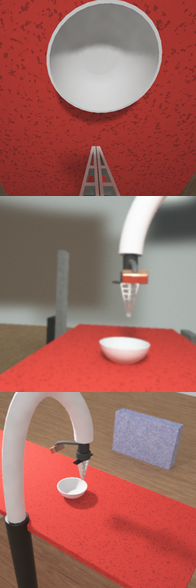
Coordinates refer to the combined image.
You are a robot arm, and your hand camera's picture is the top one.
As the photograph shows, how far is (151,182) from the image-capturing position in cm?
38.4

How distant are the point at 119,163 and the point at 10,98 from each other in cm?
27.2

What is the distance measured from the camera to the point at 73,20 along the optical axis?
0.145 meters

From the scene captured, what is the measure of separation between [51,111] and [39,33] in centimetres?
12.6

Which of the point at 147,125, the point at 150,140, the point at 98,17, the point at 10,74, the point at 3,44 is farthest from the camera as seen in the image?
the point at 150,140

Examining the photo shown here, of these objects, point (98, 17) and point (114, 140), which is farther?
point (114, 140)

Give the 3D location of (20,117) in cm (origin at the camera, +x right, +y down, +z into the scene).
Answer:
(-14.2, 3.5, 24.5)

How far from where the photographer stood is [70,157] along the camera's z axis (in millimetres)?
313

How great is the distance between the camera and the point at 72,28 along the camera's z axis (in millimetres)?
157

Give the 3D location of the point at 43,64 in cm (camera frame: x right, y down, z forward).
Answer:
(-8.0, -4.9, 19.8)

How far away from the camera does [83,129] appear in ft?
0.888

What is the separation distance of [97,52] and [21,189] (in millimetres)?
425

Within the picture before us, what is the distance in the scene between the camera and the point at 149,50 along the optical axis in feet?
0.555

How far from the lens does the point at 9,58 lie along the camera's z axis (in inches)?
7.48

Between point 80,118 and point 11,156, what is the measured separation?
19.6 cm

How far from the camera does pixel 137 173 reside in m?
0.358

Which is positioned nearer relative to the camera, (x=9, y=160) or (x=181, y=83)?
(x=181, y=83)
